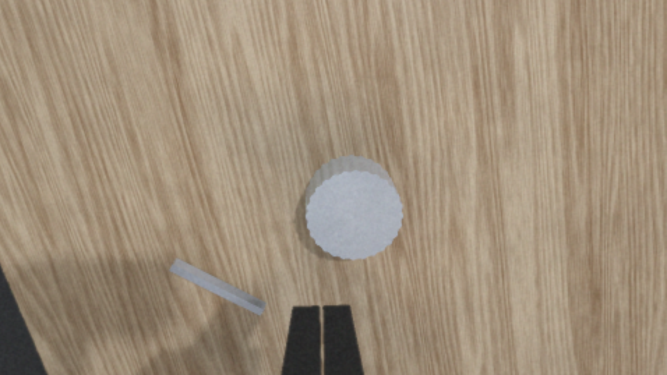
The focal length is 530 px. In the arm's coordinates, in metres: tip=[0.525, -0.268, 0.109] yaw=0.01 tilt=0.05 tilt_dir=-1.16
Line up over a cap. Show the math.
Cap: at (352, 208)
Spot straight below the gripper: (314, 171)
Error right in the picture ~ 0.019 m
Error up in the picture ~ -0.012 m
Picture right, in the arm's axes = (cos(yaw), sin(yaw)) = (cos(0.01), sin(0.01)) = (1.000, 0.010)
Picture up, in the arm's axes = (-sin(yaw), cos(yaw)) = (-0.010, 1.000)
Move = error right * picture right + error up * picture up = 0.019 * (1.000, 0.010) + (-0.012) * (-0.010, 1.000) = (0.019, -0.012) m
Goal = tip + move = (0.525, -0.268) + (0.019, -0.012) = (0.544, -0.280) m
Distance to move = sqrt(0.019**2 + (-0.012)**2) = 0.022 m
Lined up already (within 0.02 m)? 0.022 >= 0.02, so no
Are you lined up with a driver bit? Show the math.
Driver bit: at (218, 286)
Spot straight below the gripper: (314, 171)
Error right in the picture ~ -0.062 m
Error up in the picture ~ -0.068 m
Picture right, in the arm's axes = (cos(yaw), sin(yaw)) = (cos(0.01), sin(0.01)) = (1.000, 0.010)
Picture up, in the arm's axes = (-sin(yaw), cos(yaw)) = (-0.010, 1.000)
Move = error right * picture right + error up * picture up = -0.062 * (1.000, 0.010) + (-0.068) * (-0.010, 1.000) = (-0.061, -0.069) m
Goal = tip + move = (0.525, -0.268) + (-0.061, -0.069) = (0.464, -0.337) m
Distance to move = sqrt((-0.061)**2 + (-0.069)**2) = 0.092 m
Lined up (within 0.02 m)? 0.092 >= 0.02, so no
